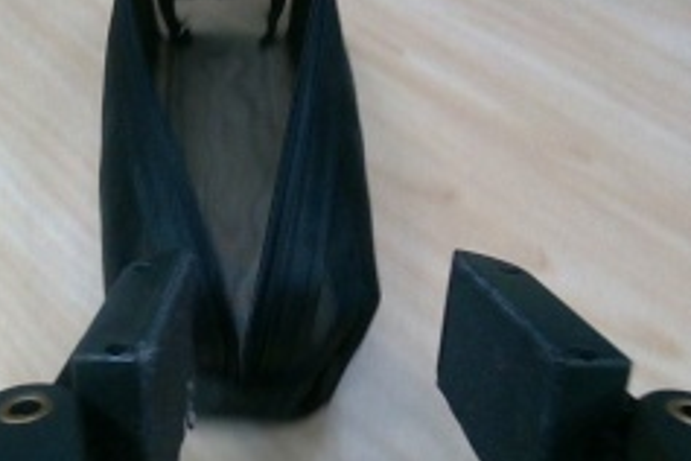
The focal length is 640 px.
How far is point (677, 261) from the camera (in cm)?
23.2
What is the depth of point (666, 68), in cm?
30.4
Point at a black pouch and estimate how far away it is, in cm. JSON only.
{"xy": [231, 144], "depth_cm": 25.9}
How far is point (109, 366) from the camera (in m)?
0.072
